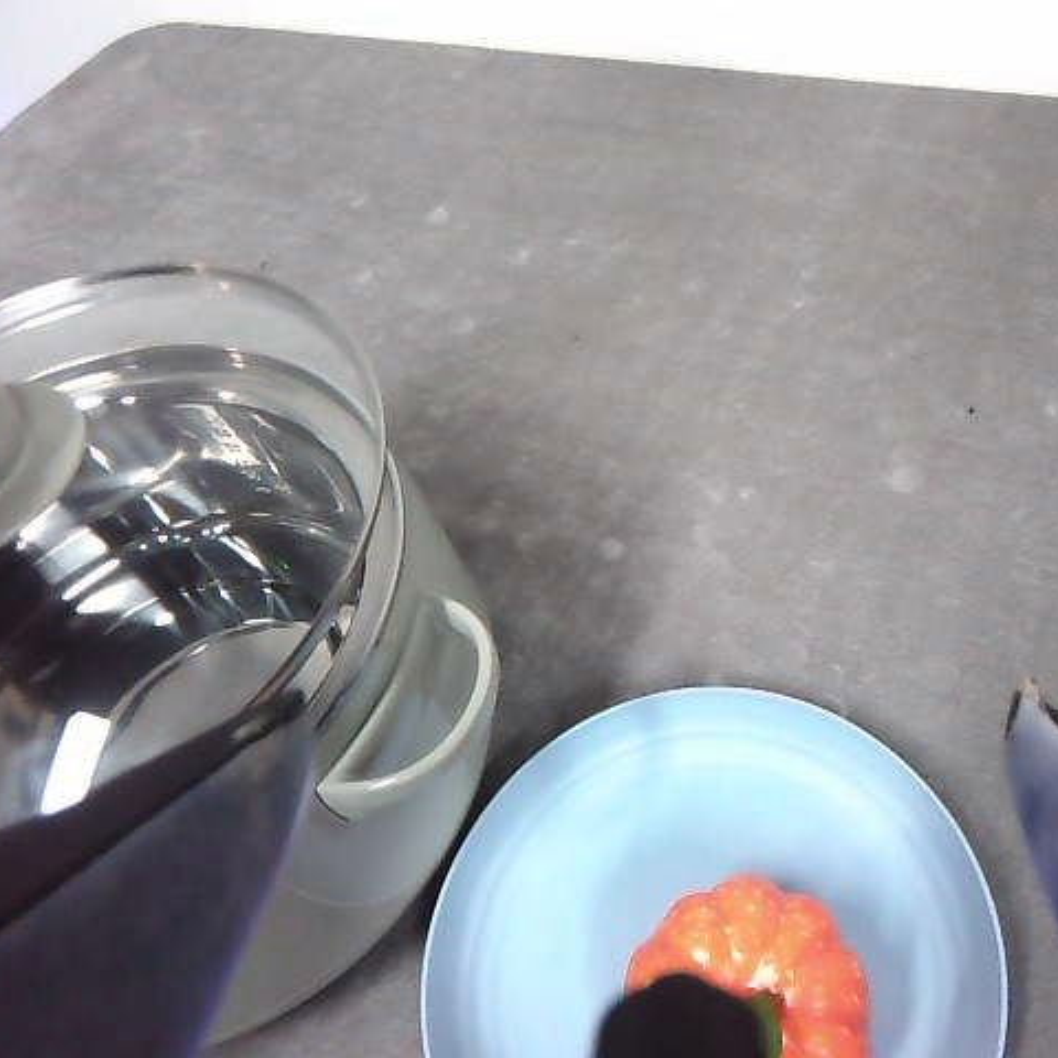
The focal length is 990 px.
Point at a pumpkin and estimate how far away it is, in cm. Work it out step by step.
Location: (746, 946)
Opposite edges: (664, 919), (870, 1008)
Size in pixels = √((870 - 664)² + (1008 - 919)²) = 224 px
Actual size ≈ 6.8 cm
Distance from the camera = focal length · actual size / size in pixels = 990 · 6.8 / 224 = 30.1 cm
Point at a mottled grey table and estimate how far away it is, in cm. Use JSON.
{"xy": [823, 333], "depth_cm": 54.5}
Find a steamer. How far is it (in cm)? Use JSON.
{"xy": [391, 750], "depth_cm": 31.1}
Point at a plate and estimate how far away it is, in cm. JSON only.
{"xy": [605, 860], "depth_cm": 38.8}
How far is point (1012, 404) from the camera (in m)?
0.498
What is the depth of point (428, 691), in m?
0.327
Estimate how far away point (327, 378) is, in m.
0.367
